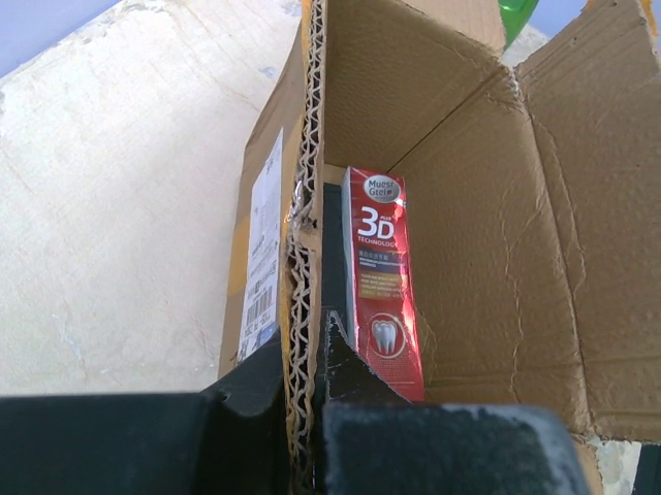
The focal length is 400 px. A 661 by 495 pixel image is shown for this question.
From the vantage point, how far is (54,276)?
1.069ft

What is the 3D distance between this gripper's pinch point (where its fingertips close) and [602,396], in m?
0.169

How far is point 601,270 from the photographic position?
0.222 metres

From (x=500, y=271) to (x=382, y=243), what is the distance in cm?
9.5

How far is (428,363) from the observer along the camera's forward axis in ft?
1.037

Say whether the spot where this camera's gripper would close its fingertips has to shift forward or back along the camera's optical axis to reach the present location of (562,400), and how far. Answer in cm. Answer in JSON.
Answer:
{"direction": "forward", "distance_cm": 7.9}

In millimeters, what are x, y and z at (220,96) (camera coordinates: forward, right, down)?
(425, -124, -164)

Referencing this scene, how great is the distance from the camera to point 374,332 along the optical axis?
0.304m

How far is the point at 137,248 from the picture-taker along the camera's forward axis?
34.9 centimetres

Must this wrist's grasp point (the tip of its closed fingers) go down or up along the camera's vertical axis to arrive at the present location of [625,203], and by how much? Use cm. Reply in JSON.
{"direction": "up", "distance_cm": 5.0}

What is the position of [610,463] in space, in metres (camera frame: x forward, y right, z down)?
(0.365, 0.251, 0.195)

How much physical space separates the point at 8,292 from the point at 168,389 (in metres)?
0.149

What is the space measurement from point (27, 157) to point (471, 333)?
0.408 meters

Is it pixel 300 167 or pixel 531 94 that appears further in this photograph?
pixel 531 94

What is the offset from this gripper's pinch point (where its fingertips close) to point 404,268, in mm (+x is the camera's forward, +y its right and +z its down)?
(188, 64, -9)

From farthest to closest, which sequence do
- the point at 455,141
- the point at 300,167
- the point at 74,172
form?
the point at 74,172 > the point at 455,141 > the point at 300,167

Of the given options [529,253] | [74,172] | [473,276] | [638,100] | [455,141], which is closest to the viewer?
[638,100]

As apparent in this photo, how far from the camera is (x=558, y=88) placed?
25.7 centimetres

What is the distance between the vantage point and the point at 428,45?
0.272 m

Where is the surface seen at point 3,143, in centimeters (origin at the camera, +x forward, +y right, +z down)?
(35.8, -30.0, -9.6)

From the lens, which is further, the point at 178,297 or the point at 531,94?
the point at 178,297

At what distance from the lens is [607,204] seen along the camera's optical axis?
22.3cm

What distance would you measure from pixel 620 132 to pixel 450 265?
5.54 inches

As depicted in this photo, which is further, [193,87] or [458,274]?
[193,87]

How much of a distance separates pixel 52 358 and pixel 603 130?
1.341ft

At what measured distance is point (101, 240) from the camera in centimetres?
34.4

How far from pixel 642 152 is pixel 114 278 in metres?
0.378
